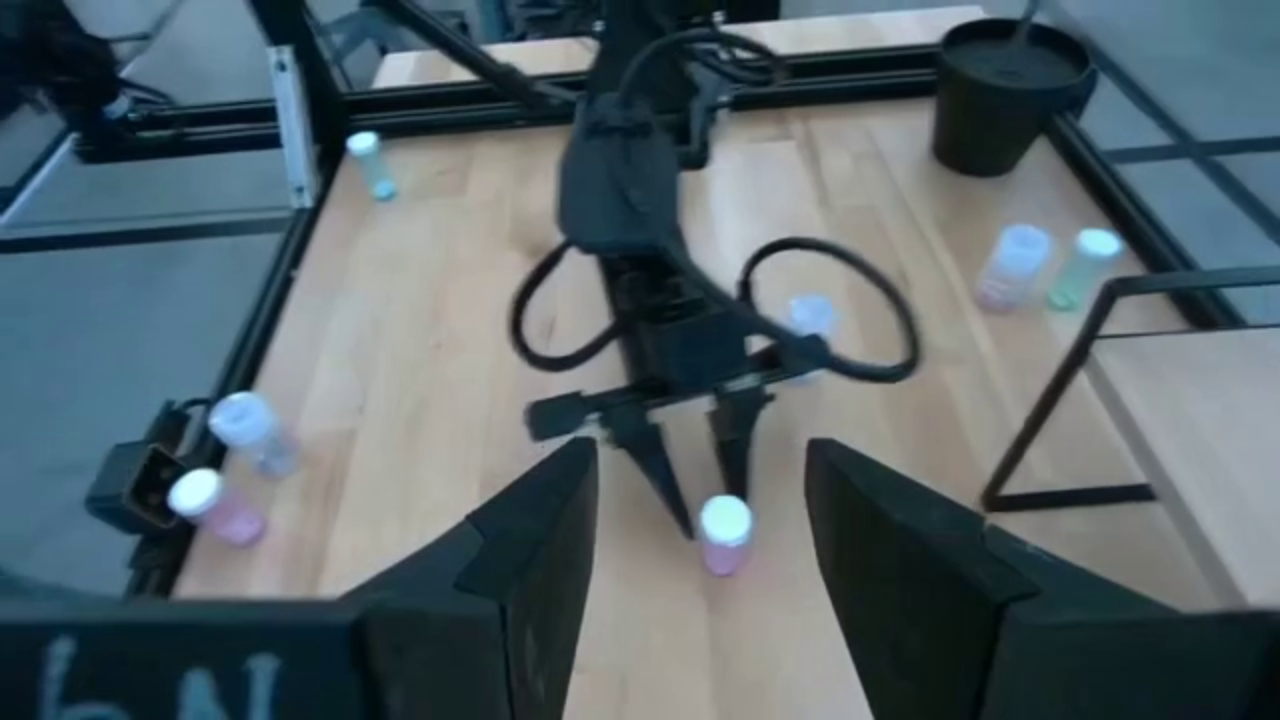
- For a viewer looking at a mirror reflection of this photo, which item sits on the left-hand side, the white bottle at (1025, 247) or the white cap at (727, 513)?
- the white bottle
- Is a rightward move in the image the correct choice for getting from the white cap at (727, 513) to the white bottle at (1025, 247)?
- yes
